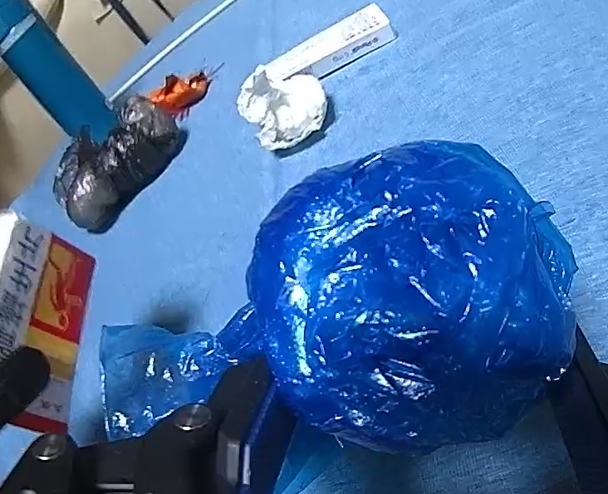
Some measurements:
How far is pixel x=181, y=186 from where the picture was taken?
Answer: 37.4 centimeters
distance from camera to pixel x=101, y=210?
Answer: 39.1 centimeters
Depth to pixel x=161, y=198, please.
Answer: 38.1 centimeters
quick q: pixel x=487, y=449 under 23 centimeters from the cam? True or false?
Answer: True
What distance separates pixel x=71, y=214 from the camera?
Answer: 39.7 centimeters
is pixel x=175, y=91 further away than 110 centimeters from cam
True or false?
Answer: False
